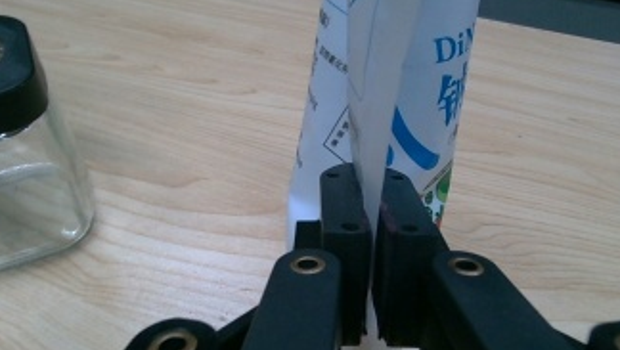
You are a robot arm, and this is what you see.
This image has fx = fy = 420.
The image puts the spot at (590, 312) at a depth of 17.5 cm.
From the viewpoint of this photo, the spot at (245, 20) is 39.5 cm away.
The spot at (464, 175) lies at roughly 24.1 cm from the camera.
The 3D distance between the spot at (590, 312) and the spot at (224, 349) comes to 18.1 cm.
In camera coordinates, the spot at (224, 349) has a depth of 6.0 cm.
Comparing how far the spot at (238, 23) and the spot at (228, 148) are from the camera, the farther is the spot at (238, 23).
